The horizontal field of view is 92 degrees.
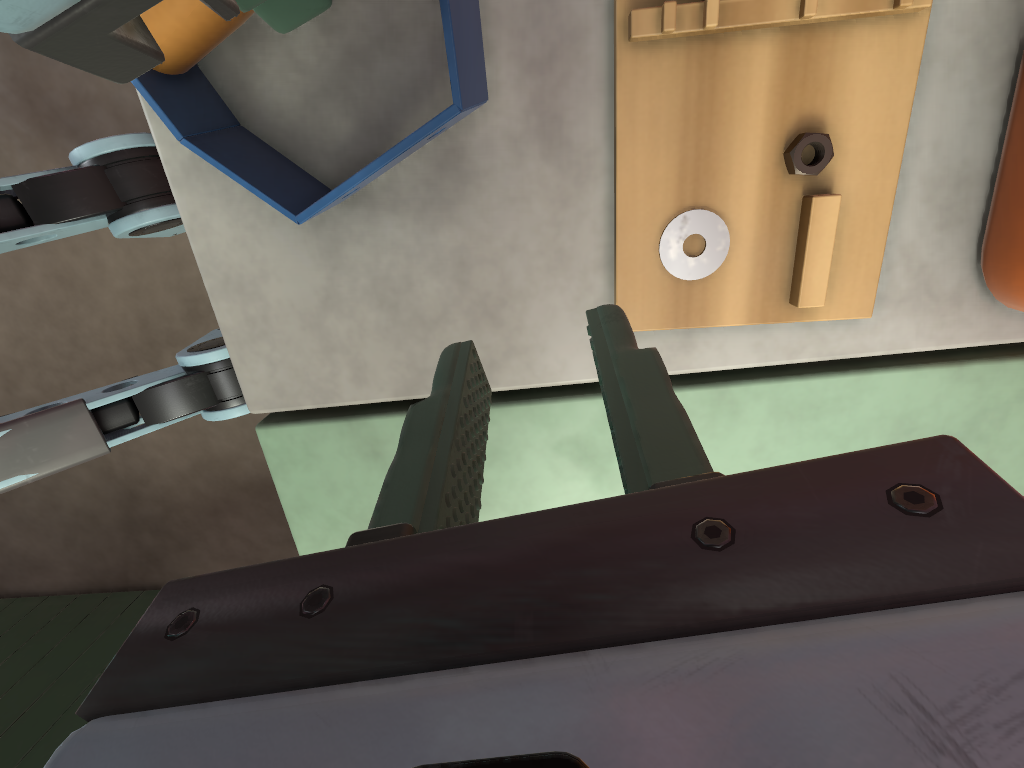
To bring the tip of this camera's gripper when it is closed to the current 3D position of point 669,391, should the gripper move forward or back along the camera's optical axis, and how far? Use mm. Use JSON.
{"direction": "back", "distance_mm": 51}

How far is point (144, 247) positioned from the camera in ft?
3.358

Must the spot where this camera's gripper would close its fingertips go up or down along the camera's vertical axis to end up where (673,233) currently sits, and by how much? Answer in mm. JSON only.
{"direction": "up", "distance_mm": 47}

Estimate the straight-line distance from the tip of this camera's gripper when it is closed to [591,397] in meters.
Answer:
0.078

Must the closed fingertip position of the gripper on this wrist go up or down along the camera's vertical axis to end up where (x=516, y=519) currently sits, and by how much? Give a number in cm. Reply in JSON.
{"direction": "down", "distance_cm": 2.8}

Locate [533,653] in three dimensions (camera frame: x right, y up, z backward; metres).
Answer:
(0.002, -0.028, -0.052)

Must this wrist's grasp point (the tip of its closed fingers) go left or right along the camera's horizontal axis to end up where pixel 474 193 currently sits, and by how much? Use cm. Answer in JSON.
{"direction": "left", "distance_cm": 2.2}

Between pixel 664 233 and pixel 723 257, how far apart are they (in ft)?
0.081

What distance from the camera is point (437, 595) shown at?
0.060 m

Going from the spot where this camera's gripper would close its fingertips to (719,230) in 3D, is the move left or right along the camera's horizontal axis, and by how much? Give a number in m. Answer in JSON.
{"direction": "right", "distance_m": 0.070}

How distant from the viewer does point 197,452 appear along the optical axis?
1203 millimetres

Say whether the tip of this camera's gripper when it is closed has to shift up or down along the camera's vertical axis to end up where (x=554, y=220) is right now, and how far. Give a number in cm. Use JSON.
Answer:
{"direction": "up", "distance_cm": 5.5}

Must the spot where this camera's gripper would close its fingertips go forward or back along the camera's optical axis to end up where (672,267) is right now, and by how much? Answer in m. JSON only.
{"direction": "forward", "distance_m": 0.040}

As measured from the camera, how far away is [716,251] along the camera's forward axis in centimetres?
18.9

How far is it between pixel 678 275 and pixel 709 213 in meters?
0.024

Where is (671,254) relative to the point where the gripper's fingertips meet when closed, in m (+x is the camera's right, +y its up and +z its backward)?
(0.054, 0.040, -0.038)

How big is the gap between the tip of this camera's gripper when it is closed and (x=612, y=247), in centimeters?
7.2

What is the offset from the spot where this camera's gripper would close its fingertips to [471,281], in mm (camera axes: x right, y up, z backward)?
(-24, 33, -55)

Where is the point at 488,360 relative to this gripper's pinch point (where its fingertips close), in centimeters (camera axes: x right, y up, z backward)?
(-1.8, 0.1, -6.7)

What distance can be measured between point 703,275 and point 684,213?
0.082ft
